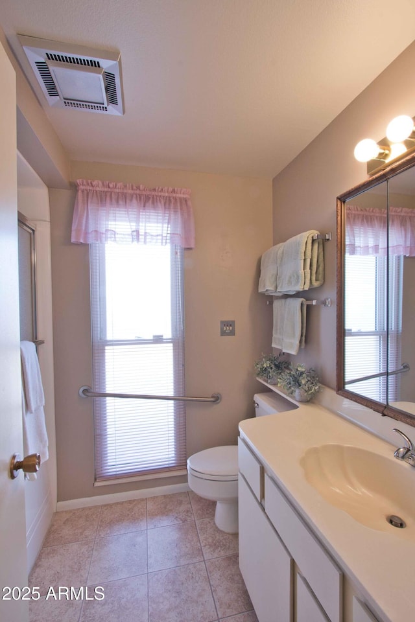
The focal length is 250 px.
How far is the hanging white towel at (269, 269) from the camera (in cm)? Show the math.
Edge pixels: (274, 245), (267, 294)
Physical size: about 34.7 cm
Size in pixels = sqrt((274 - 267)^2 + (294 - 245)^2) = 49 px
Distance = focal length * physical size / size in pixels = 250 * 34.7 / 49 = 177.0 cm
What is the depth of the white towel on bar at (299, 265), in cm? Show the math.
Edge pixels: (300, 233), (291, 292)
Physical size: about 34.9 cm
Size in pixels = sqrt((300 - 291)^2 + (292 - 233)^2) = 60 px
Distance = focal length * physical size / size in pixels = 250 * 34.9 / 60 = 145.4 cm
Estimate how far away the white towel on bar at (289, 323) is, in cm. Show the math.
Edge pixels: (289, 297), (288, 353)
Physical size: about 37.0 cm
Size in pixels = sqrt((289 - 288)^2 + (353 - 297)^2) = 56 px
Distance = focal length * physical size / size in pixels = 250 * 37.0 / 56 = 165.2 cm
